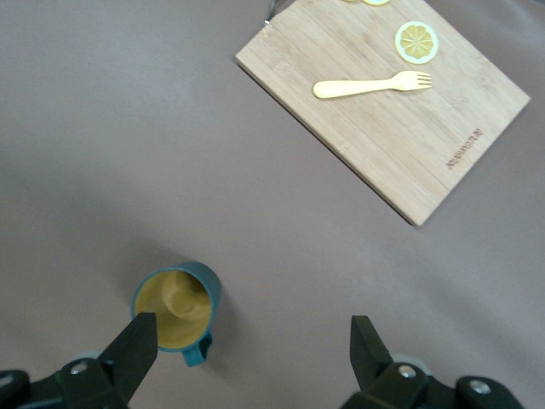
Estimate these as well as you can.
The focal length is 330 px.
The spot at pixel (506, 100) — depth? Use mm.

447 mm

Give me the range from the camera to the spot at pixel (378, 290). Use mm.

434 mm

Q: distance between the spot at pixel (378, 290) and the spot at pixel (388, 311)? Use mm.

30 mm

